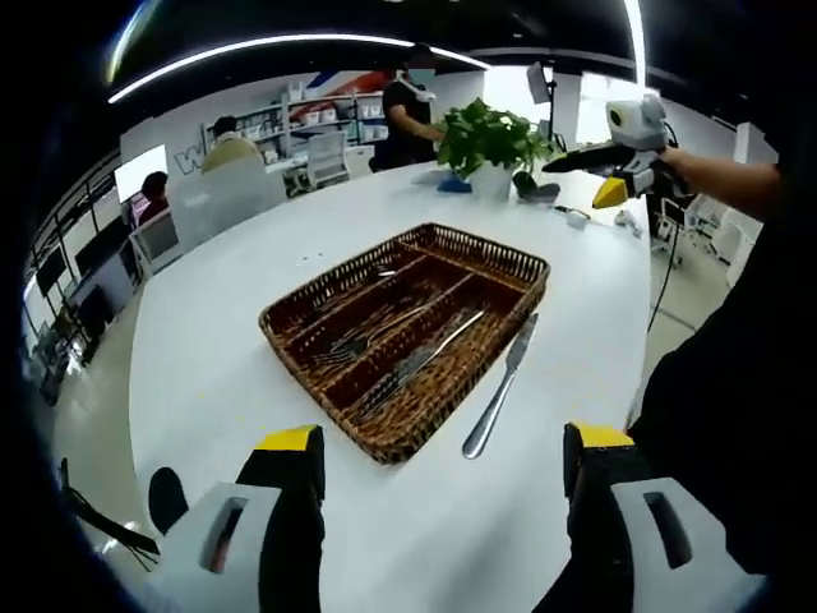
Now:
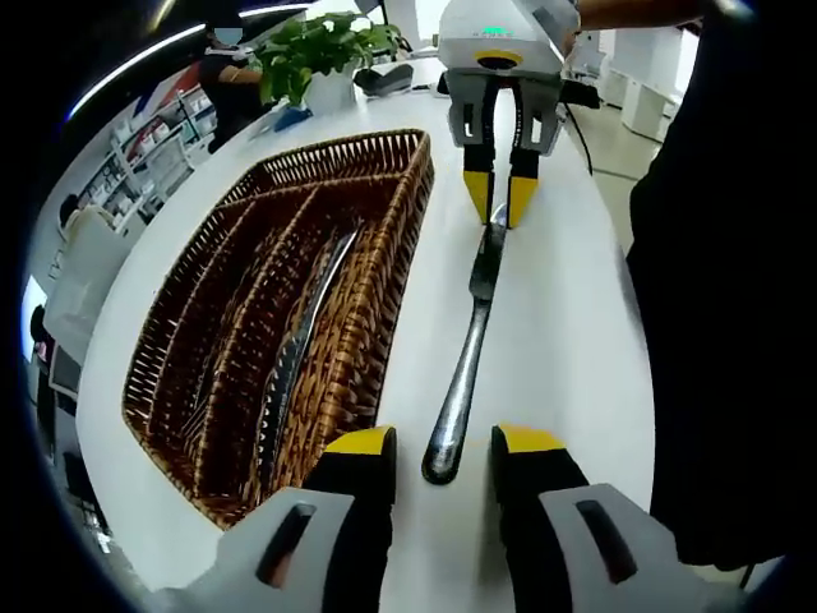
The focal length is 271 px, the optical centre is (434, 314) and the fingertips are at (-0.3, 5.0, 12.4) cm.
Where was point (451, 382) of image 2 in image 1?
[486, 408]
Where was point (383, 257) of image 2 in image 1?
[498, 335]
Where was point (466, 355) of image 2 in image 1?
[498, 396]
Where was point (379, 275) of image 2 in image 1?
[491, 343]
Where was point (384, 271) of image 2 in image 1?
[494, 342]
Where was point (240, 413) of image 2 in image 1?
[370, 369]
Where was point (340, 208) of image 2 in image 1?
[479, 292]
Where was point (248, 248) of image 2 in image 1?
[409, 282]
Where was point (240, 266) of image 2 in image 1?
[399, 290]
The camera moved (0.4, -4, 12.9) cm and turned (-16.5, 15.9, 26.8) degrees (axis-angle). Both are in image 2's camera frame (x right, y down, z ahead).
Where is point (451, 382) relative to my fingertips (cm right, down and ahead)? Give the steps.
In image 1: (486, 408)
Lens distortion: small
With the camera's turn undone = (486, 408) rotated by (16.5, -15.9, -26.8) degrees = (428, 313)
Disparity in y = 313 - 382 = -69 px
Pixels from centre = 313 - 314 = -1 px
Depth = (focal length * move down - pixels from centre * move ahead) / disparity = (271 * (-4) - (-1) * 12.9) / (-69) = (-1084 - (-12.9)) / (-69) = -1071.1 / (-69) = 15.5 cm
Right of the camera = (x - centre x) * depth / focal length = (451 - 434) * 15.5 / 271 = 1.0 cm
Down from the camera = (y - centre y) * depth / focal length = (382 - 314) * 15.5 / 271 = 3.9 cm
From the fingertips = (right, down, depth) - fingertips = (1.0, 3.9, 15.5) - (-0.3, 5.0, 12.4) = (1.3, -1.1, 3.1) cm
Between the fingers? no
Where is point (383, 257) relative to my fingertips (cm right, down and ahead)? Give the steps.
In image 1: (498, 335)
Lens distortion: too large to triangulate
Depth by eye ~ 15.0 cm
Right of the camera ~ -2.9 cm
Down from the camera ~ -3.3 cm
From the fingertips = (right, down, depth) - fingertips = (-2.9, -3.3, 15.0) - (-0.3, 5.0, 12.4) = (-2.6, -8.3, 2.6) cm
Between the fingers? no
